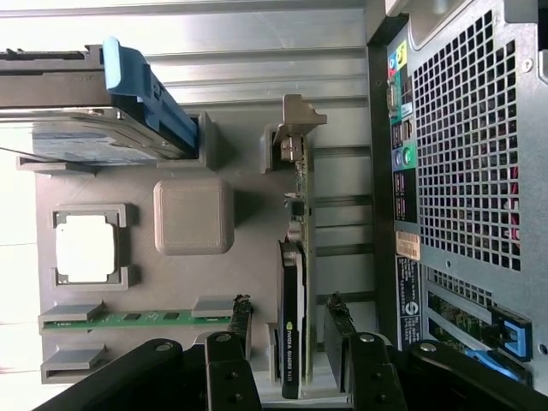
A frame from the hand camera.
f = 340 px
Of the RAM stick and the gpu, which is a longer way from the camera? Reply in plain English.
I think the RAM stick.
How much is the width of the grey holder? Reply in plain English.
Maybe 3.0 cm.
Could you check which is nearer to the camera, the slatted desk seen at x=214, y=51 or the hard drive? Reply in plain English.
It looks like the hard drive is nearer.
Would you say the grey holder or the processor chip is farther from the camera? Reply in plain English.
That would be the processor chip.
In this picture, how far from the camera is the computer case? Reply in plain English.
16.9 cm, roughly.
